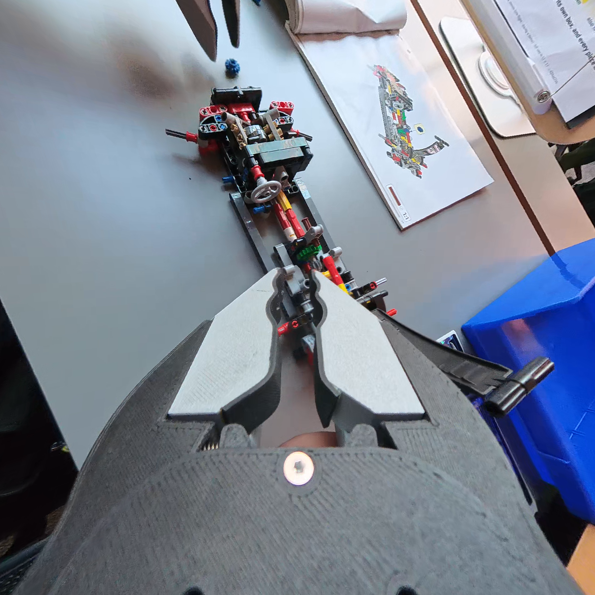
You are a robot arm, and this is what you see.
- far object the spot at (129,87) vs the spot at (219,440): spot at (129,87)
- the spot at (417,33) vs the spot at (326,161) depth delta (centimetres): 11.1
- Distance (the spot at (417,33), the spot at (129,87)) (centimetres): 42.7
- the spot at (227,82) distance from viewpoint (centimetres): 24.1
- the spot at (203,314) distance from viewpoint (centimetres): 19.0
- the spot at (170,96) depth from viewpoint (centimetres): 21.8
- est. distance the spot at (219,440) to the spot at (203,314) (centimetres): 13.9
